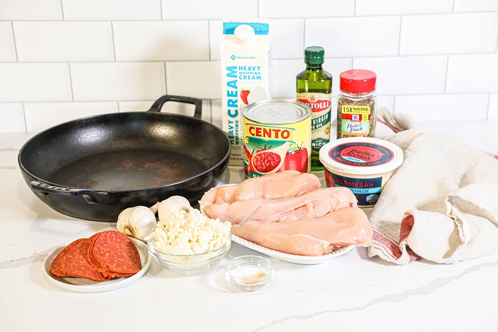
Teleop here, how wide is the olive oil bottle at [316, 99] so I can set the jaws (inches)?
Just about 2.0 inches.
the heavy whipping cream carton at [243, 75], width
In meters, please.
My estimate is 0.074 meters.
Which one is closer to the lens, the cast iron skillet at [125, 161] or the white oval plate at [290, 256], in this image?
The white oval plate.
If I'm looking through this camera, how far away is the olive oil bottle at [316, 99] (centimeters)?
It's 124.6 centimeters away.
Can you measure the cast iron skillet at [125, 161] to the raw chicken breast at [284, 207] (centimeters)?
approx 32.0 centimeters
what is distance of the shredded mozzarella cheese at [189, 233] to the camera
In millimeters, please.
About 1025 millimeters.
